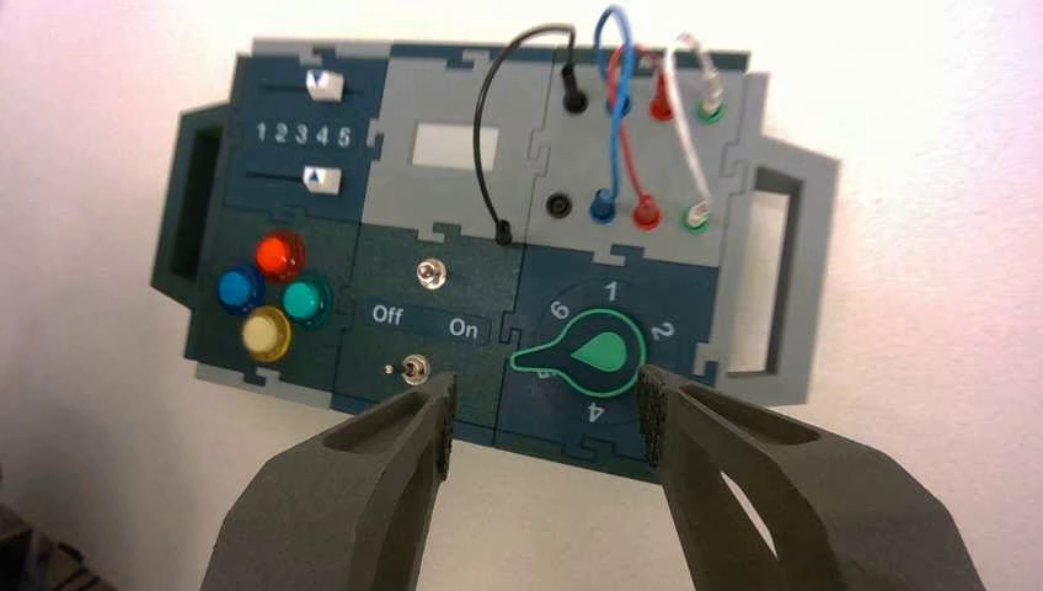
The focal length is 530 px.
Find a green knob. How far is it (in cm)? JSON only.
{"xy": [590, 351], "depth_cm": 24.5}
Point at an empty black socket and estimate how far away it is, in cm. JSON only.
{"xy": [561, 203], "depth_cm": 27.3}
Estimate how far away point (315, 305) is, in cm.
29.8
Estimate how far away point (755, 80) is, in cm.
25.6
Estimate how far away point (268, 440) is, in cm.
40.5
